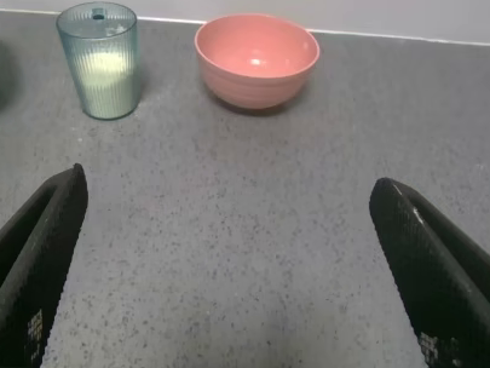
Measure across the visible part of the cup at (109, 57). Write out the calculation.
Actual size: about 7.6 cm
Edges: (71, 70), (138, 48)
Size in the image = sqrt((138 - 71)^2 + (70 - 48)^2) = 71 px
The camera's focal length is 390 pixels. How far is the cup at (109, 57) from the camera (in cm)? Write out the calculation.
Distance from the camera = focal length * actual size / size in the image = 390 * 7.6 / 71 = 41.7 cm
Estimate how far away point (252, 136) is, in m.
0.468
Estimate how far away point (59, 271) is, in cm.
10.1
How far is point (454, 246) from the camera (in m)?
0.091
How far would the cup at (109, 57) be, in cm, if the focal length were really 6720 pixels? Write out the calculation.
Distance from the camera = focal length * actual size / size in the image = 6720 * 7.6 / 71 = 719.3 cm
